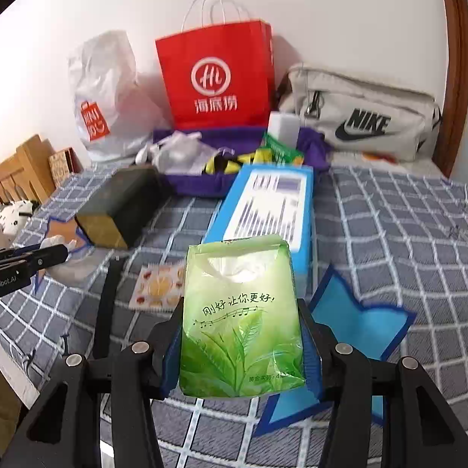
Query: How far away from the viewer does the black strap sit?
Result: About 21.9 centimeters.
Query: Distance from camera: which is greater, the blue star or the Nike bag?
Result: The Nike bag.
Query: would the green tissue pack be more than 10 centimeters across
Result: No.
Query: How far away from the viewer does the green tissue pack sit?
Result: About 9.4 centimeters.
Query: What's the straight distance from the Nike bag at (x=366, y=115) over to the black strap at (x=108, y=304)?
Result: About 51.7 centimeters.
